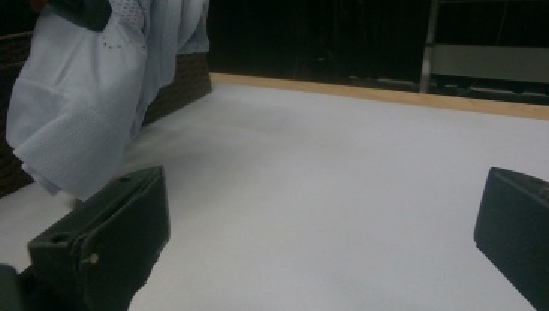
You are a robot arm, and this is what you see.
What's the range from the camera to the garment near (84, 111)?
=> 24.9 centimeters
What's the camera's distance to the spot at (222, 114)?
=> 48.0 centimeters
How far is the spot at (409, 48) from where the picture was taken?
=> 178.7 centimeters
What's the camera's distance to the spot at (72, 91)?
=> 25.0 centimeters
